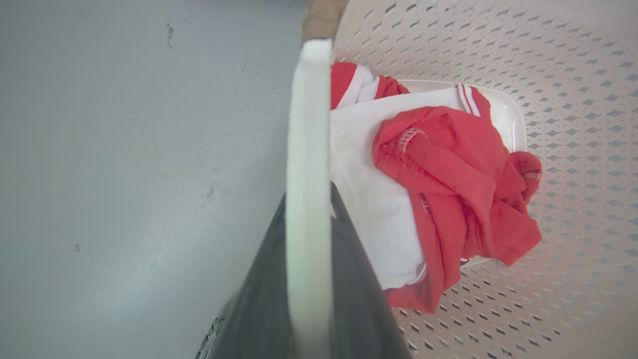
Query: If I'm looking through this camera, how far away is the spot at [90, 28]?
1) 18.9 cm 2) 40.1 cm 3) 84.8 cm
Result: 2
Query: Check which of the spot at [51, 83] and the spot at [418, 152] is farther from the camera.
1) the spot at [418, 152] 2) the spot at [51, 83]
Result: 2
Query: Between the spot at [383, 113] and the spot at [136, 16], which is further from where the shot was taken?
1) the spot at [383, 113] 2) the spot at [136, 16]
Result: 2
Query: quick q: the spot at [388, 62] under 34 cm from the cam?
1) No 2) Yes
Result: 2
Query: Give me the range from the camera to the spot at [66, 43].
1) 4.6 cm 2) 9.4 cm 3) 19.3 cm 4) 39.5 cm
Result: 4
Query: How far is the spot at [136, 16] located from the spot at [90, 28]?
1) 4.4 cm 2) 8.5 cm
Result: 2
